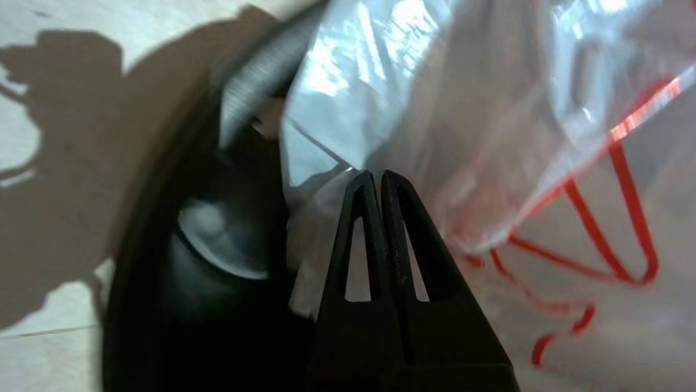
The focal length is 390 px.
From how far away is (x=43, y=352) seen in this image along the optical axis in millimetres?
323

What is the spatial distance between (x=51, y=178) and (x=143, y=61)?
12.0cm

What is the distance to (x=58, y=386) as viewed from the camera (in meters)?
0.33

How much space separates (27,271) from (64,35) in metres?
0.19

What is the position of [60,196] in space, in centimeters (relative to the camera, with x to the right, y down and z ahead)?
(-23.4, 0.1, 31.0)

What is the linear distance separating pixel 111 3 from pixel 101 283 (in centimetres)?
23.4

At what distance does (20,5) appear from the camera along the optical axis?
277 mm

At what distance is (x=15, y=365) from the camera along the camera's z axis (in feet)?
1.03

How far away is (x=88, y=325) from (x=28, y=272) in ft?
0.22

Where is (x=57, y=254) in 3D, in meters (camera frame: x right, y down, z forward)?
(-0.241, 0.049, 0.315)

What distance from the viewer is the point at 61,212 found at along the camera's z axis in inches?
12.28

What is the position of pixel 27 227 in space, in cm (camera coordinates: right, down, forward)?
(-25.5, 2.5, 30.2)

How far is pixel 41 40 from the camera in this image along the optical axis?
0.29 meters

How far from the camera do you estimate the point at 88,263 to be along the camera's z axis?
327 millimetres

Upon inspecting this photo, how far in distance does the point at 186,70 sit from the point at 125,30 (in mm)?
52

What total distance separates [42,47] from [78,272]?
0.18 metres

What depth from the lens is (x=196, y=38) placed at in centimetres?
33.8

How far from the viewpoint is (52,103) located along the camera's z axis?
0.976ft
